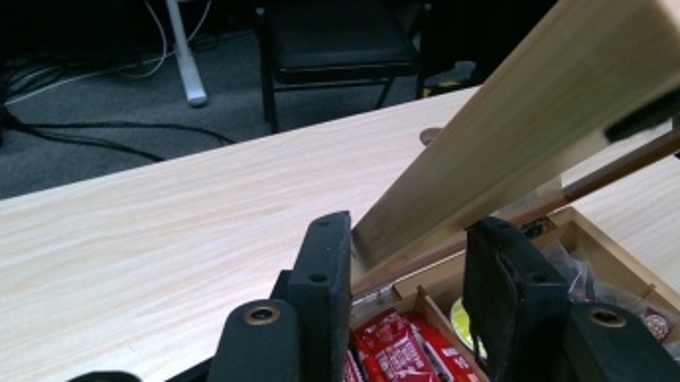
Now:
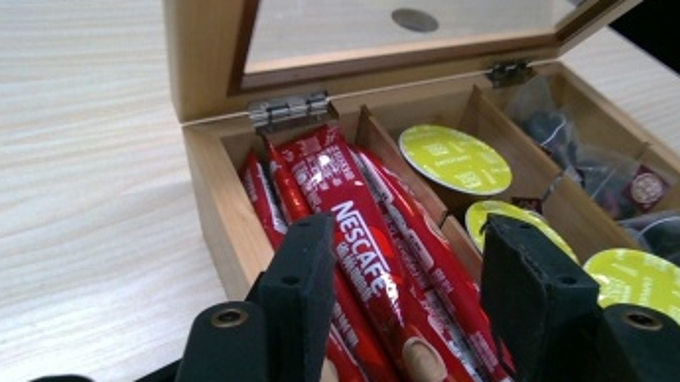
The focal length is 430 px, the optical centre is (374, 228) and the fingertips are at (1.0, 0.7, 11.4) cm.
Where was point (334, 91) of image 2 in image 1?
[396, 276]
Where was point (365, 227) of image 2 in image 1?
out of view
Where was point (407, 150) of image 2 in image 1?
[457, 327]
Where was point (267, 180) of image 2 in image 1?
[358, 366]
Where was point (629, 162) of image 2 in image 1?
[638, 301]
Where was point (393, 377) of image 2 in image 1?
out of view
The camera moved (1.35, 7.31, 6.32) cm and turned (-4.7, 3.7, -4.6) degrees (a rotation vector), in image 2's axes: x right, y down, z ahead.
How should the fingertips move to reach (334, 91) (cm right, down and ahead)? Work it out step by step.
In image 1: (396, 276)
Lens distortion: small
Corrected for the turn = (396, 276) rotated by (4.7, -3.7, 4.6) degrees = (366, 241)
Shift in y = 241 - 91 = 150 px
Pixels from centre = 241 - 228 = 13 px
Depth = (focal length · move down - pixels from centre · move ahead) / shift = (430 · 7.31 - 13 · 6.32) / 150 = (3143.3 - 82.16) / 150 = 3061.14 / 150 = 20.4 cm
Right of the camera = (x - centre x) · depth / focal length = (334 - 374) · 20.4 / 430 = -1.9 cm
Down from the camera = (y - centre y) · depth / focal length = (91 - 228) · 20.4 / 430 = -6.5 cm
From the fingertips = (right, down, depth) - fingertips = (-1.9, -6.5, 20.4) - (1.0, 0.7, 11.4) = (-2.9, -7.2, 9.0) cm
Between the fingers? no
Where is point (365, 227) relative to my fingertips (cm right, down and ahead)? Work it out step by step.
In image 1: out of view, so can't triangulate
Depth ≈ 14.8 cm
Right of the camera = (x - centre x) · depth / focal length = (365 - 374) · 14.8 / 430 = -0.3 cm
Down from the camera = (y - centre y) · depth / focal length = (227 - 228) · 14.8 / 430 = 0.0 cm
From the fingertips = (right, down, depth) - fingertips = (-0.3, 0.0, 14.8) - (1.0, 0.7, 11.4) = (-1.3, -0.7, 3.4) cm
Between the fingers? no
